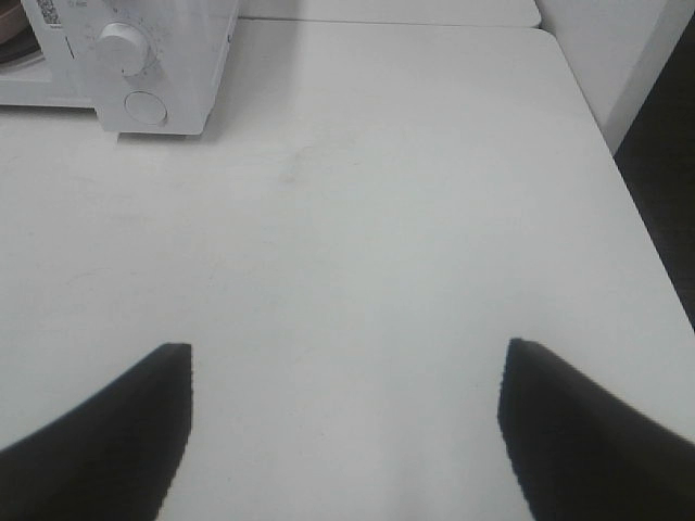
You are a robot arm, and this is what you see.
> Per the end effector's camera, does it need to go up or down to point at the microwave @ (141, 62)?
up
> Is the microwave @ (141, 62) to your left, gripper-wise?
yes
